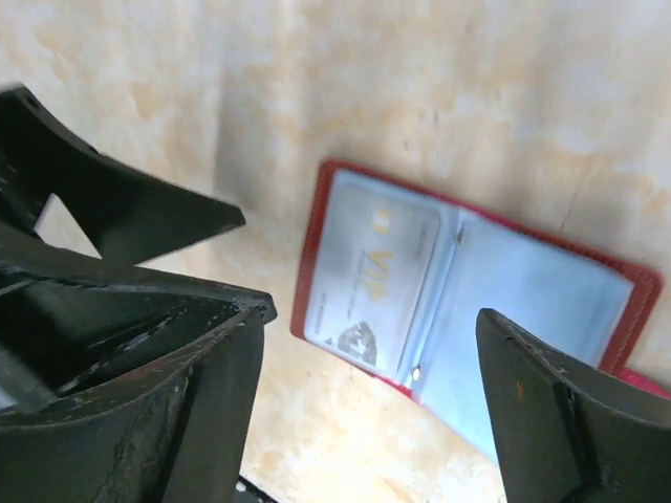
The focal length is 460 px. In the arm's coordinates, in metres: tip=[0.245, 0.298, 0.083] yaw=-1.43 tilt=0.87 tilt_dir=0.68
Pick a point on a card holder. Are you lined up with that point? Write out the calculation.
Card holder: at (416, 259)
Spot straight below the gripper: (446, 282)
Error right in the image ~ -0.015 m
Error up in the image ~ 0.009 m
Image right, in the arm's axes = (cos(yaw), sin(yaw)) = (cos(-1.43), sin(-1.43)) = (0.140, -0.990)
Image up, in the arm's axes = (-sin(yaw), cos(yaw)) = (0.990, 0.140)
Move = error right * image right + error up * image up = -0.015 * (0.140, -0.990) + 0.009 * (0.990, 0.140) = (0.007, 0.016) m
New position = tip + move = (0.245, 0.298) + (0.007, 0.016) = (0.252, 0.314) m
Length of the move = sqrt(0.007**2 + 0.016**2) = 0.017 m
Lined up (within 0.02 m)? 0.017 < 0.02, so yes
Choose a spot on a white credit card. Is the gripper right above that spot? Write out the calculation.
White credit card: at (380, 230)
Spot straight below the gripper: (446, 282)
Error right in the image ~ -0.033 m
Error up in the image ~ 0.022 m
Image right, in the arm's axes = (cos(yaw), sin(yaw)) = (cos(-1.43), sin(-1.43)) = (0.140, -0.990)
Image up, in the arm's axes = (-sin(yaw), cos(yaw)) = (0.990, 0.140)
Move = error right * image right + error up * image up = -0.033 * (0.140, -0.990) + 0.022 * (0.990, 0.140) = (0.017, 0.036) m
New position = tip + move = (0.245, 0.298) + (0.017, 0.036) = (0.262, 0.334) m
Length of the move = sqrt(0.017**2 + 0.036**2) = 0.040 m
Lined up (within 0.02 m)? 0.040 >= 0.02, so no
